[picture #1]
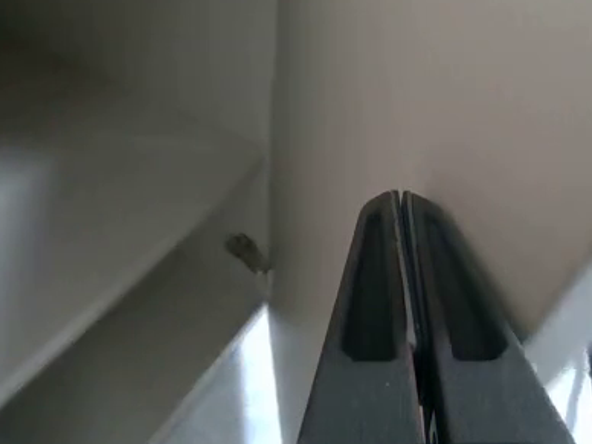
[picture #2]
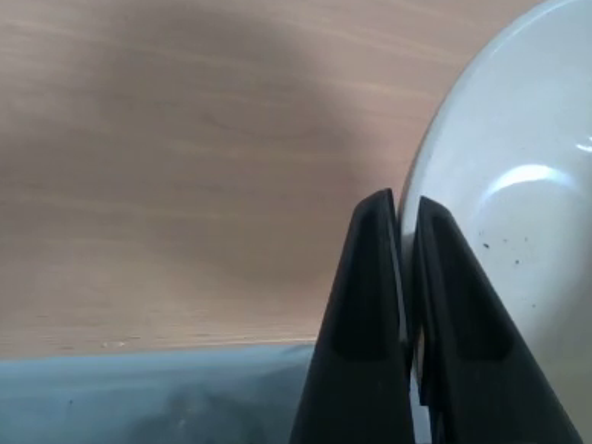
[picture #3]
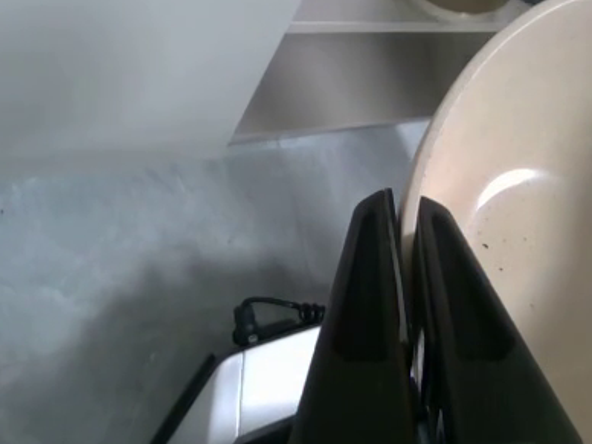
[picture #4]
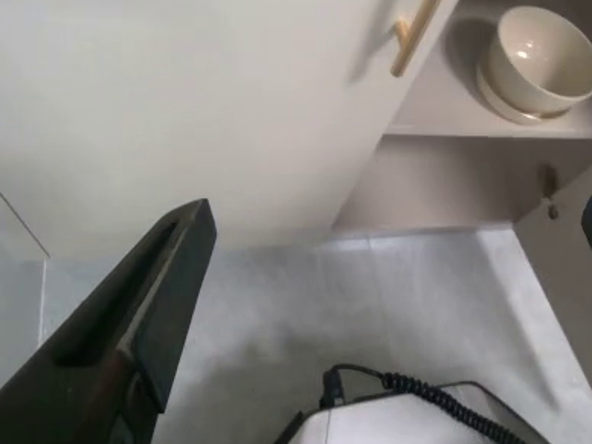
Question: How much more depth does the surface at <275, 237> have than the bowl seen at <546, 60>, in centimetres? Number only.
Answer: 15.2

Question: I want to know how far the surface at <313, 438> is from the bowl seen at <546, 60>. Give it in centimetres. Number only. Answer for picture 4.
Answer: 55.2

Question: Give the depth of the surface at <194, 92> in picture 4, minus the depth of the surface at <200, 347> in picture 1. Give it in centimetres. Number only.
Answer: -24.4

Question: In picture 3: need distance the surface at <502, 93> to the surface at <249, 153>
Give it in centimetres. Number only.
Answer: 71.8

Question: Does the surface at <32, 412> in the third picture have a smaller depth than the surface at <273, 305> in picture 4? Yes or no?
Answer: Yes.

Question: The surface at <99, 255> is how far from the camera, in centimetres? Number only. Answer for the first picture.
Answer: 43.9

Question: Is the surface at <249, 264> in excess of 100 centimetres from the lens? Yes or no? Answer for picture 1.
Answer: No.

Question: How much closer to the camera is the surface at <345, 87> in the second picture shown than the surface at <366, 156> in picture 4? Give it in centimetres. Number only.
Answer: 30.6

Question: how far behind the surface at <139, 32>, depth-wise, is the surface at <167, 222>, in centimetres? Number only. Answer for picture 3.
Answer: 40.7

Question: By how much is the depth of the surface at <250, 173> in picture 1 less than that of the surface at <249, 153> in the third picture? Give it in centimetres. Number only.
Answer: 31.9

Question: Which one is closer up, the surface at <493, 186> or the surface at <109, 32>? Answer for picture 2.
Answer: surface at <493, 186>

